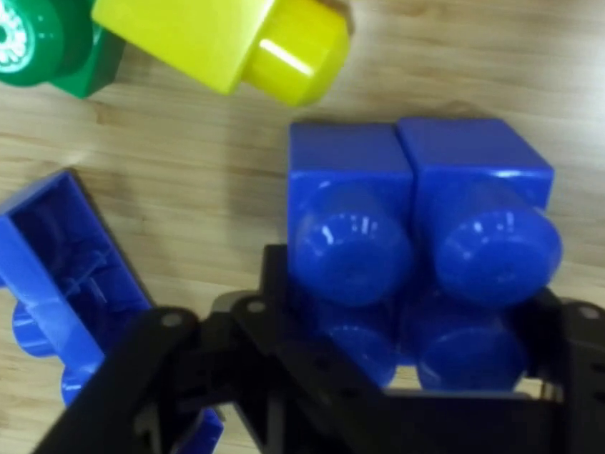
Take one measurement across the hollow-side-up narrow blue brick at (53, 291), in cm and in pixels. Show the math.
Physical size ≈ 4.3 cm
Edges: (12, 317), (119, 251)
Apparent size = √((119 − 12)² + (317 − 251)²) = 126 px
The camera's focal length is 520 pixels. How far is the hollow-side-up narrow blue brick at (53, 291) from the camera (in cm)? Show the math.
Depth = focal length × physical size ÷ apparent size = 520 × 4.3 ÷ 126 = 17.7 cm
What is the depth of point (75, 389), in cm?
19.0
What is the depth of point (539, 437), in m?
0.086
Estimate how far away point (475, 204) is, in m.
0.120
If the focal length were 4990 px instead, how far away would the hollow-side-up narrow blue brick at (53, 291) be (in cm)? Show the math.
Depth = focal length × physical size ÷ apparent size = 4990 × 4.3 ÷ 126 = 170.3 cm
